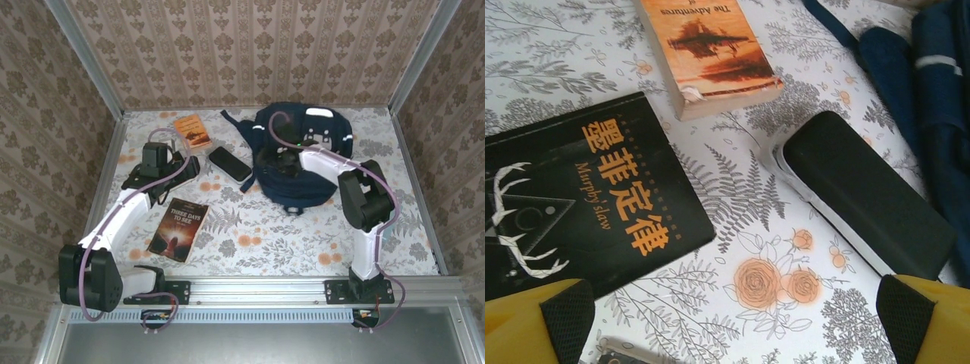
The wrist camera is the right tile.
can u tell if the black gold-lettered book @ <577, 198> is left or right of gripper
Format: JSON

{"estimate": "left"}

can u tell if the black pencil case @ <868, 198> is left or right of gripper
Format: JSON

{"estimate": "right"}

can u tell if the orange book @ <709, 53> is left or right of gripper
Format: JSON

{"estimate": "left"}

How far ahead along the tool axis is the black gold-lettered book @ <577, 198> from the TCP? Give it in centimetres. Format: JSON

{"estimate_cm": 12.3}

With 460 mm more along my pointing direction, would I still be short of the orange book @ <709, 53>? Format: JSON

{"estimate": false}

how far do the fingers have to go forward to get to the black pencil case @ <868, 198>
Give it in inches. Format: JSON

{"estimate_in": 5.6}

